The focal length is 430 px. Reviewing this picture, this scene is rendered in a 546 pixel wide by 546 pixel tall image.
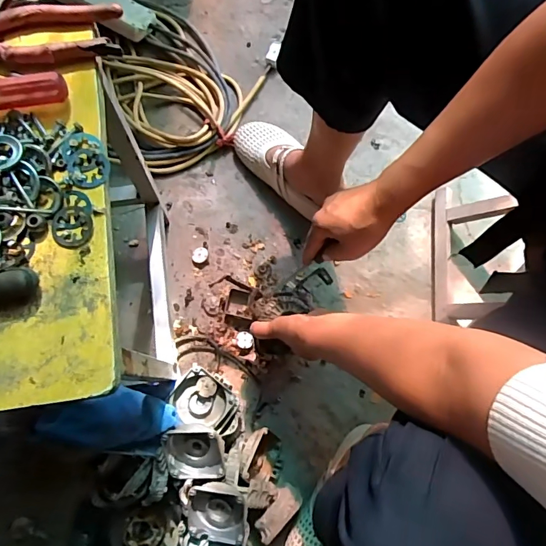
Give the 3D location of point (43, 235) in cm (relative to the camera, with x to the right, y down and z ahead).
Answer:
(-17.9, -3.0, 33.8)

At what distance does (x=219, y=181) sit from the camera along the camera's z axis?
837mm

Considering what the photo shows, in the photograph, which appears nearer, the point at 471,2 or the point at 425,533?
the point at 425,533

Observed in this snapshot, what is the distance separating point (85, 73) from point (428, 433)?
15.90 inches

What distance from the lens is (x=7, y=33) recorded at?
37.6 centimetres

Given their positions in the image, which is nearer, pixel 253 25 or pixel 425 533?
pixel 425 533

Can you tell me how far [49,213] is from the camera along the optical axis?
34.0 centimetres

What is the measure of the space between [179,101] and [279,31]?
259 millimetres

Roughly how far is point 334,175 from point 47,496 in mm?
663

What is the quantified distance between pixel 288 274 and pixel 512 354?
1.651 ft

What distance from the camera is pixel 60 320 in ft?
1.060

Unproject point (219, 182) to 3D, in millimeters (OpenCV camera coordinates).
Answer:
(-102, -174, 834)

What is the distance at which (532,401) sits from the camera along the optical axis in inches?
9.73

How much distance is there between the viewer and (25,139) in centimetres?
34.8

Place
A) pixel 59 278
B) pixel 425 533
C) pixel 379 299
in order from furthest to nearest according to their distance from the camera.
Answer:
pixel 379 299, pixel 59 278, pixel 425 533

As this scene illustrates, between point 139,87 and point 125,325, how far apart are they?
0.455m

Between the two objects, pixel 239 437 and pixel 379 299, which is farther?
pixel 379 299

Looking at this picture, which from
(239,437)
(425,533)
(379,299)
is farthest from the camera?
(379,299)

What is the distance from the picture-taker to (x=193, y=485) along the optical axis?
0.608 m

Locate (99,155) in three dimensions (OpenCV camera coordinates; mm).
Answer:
(-142, -96, 354)

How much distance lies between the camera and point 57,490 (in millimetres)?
652

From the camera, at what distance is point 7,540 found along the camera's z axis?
648mm

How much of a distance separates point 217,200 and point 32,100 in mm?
475
